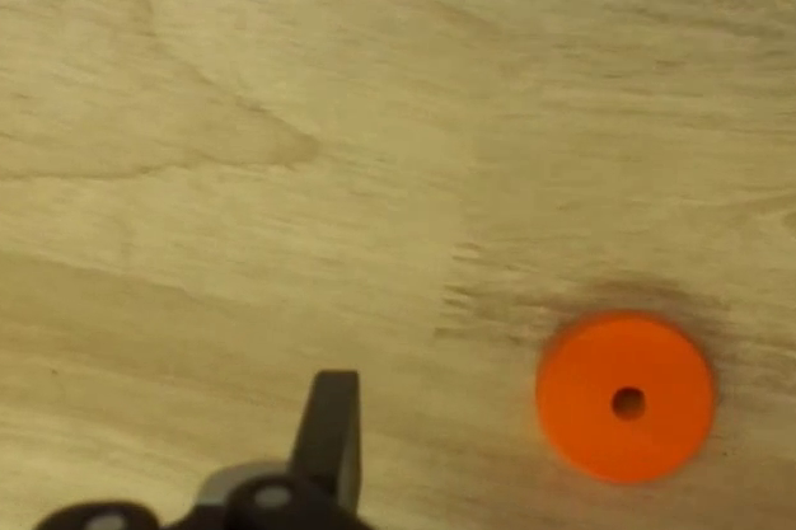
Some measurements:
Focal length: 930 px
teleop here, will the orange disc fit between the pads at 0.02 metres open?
Nope
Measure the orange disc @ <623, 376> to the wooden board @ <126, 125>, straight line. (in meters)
0.120 metres
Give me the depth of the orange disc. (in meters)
0.195 metres
